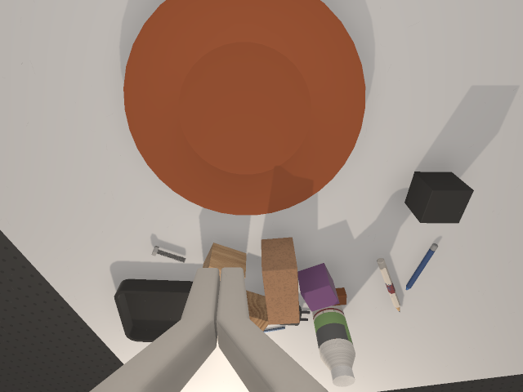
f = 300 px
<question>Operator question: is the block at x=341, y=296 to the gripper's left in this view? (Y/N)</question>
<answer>N.</answer>
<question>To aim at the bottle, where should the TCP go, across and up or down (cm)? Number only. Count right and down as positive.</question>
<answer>(13.3, 31.0)</answer>
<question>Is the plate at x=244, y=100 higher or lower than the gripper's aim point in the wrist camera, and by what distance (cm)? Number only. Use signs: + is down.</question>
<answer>-1.4</answer>
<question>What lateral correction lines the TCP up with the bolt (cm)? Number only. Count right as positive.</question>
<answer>-10.4</answer>
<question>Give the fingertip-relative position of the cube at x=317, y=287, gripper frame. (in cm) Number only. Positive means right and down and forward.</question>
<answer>(10.6, 23.2, 21.7)</answer>
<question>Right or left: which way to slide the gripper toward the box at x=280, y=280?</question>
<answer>right</answer>
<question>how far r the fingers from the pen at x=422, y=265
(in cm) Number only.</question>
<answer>42.3</answer>
